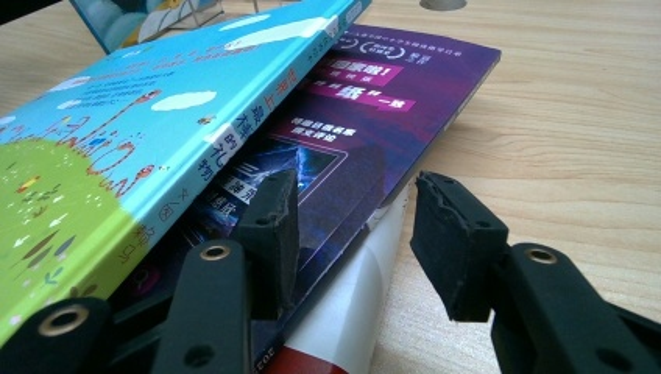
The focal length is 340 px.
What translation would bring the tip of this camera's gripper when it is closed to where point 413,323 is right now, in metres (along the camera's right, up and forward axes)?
(0.025, -0.049, 0.025)

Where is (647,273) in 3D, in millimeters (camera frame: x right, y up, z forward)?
(135, -37, 143)

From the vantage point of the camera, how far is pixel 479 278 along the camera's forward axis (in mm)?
73

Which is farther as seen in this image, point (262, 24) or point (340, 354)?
point (262, 24)

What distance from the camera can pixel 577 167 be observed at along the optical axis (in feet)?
0.614

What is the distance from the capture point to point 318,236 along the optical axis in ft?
0.376

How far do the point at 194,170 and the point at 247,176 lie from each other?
1.69 inches

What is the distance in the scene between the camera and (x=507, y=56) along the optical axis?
0.278 m

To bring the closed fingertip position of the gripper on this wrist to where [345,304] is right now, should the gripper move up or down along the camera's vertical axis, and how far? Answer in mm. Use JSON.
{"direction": "down", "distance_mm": 31}

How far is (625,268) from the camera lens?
0.145 metres

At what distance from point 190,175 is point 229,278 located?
0.036m

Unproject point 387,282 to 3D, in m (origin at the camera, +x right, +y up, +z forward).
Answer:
(0.022, -0.036, 0.128)

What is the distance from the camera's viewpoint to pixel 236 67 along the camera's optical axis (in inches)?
5.94

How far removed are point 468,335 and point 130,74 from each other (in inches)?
9.60

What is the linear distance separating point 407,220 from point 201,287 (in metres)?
0.129

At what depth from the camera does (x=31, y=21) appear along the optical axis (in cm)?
45.3

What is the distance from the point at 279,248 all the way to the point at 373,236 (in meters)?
0.057

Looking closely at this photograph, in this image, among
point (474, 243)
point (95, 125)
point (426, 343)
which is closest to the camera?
point (474, 243)

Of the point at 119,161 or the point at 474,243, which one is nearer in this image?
the point at 474,243

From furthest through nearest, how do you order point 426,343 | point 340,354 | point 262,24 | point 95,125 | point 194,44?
point 194,44
point 262,24
point 95,125
point 426,343
point 340,354

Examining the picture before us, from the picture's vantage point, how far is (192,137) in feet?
0.327

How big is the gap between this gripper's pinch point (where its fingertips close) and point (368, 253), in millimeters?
19

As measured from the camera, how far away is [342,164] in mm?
138

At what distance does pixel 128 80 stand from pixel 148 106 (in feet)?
0.258

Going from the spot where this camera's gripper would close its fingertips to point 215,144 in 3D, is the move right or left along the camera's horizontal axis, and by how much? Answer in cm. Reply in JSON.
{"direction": "left", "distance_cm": 4.2}

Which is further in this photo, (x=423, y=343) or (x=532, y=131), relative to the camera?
(x=532, y=131)

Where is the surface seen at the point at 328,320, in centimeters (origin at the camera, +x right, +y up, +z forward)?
(0.0, -4.1, 10.3)
